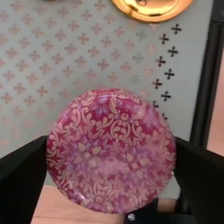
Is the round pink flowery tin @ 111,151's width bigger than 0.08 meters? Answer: No
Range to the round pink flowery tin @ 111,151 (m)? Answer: 0.088 meters
